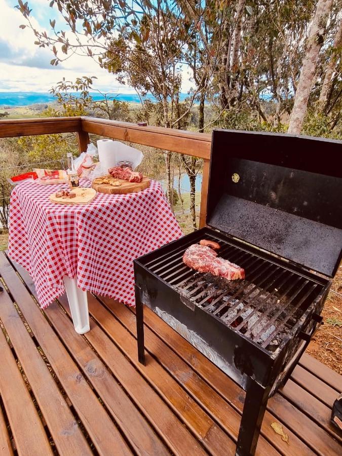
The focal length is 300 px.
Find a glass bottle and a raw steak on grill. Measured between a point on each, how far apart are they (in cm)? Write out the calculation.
Glass bottle: at (72, 172), depth ~ 163.7 cm
Raw steak on grill: at (211, 263), depth ~ 130.6 cm
Difference across the image ~ 84.1 cm
Depth difference = 163.7 - 130.6 = 33.1 cm
Straight-line distance = sqrt(difference across the image**2 + depth difference**2) = sqrt(84.1**2 + 33.1**2) = 90.4 cm
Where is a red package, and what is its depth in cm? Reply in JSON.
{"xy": [24, 177], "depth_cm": 177.4}
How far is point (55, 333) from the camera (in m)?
1.684
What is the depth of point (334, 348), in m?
2.210
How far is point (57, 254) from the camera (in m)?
1.396
